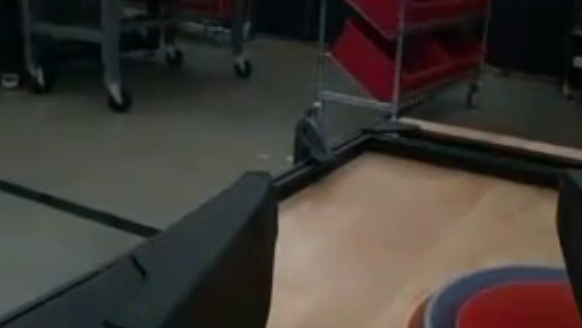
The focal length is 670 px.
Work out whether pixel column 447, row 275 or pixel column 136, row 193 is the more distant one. pixel column 136, row 193
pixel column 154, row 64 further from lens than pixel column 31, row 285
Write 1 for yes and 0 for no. 1
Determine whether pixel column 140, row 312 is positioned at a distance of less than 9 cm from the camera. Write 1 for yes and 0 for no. 1
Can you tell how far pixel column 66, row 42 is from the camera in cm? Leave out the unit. 379
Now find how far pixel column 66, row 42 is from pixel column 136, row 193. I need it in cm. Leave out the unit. 167
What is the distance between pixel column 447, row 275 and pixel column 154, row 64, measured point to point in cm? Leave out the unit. 402
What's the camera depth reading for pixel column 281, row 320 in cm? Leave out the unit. 49
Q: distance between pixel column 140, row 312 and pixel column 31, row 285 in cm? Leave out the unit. 199
